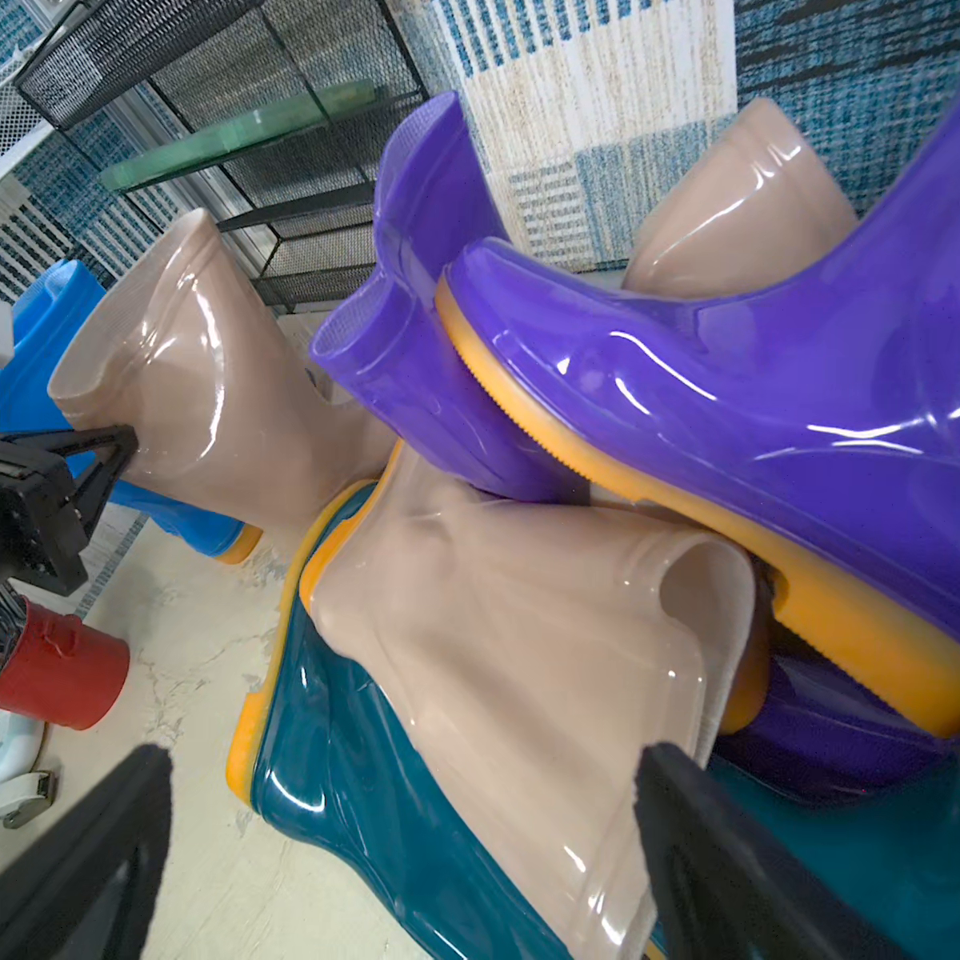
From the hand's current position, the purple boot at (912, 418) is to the right.
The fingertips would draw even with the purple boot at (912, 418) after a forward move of 3.2 inches.
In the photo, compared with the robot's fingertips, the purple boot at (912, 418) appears higher.
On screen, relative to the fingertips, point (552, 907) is lower.
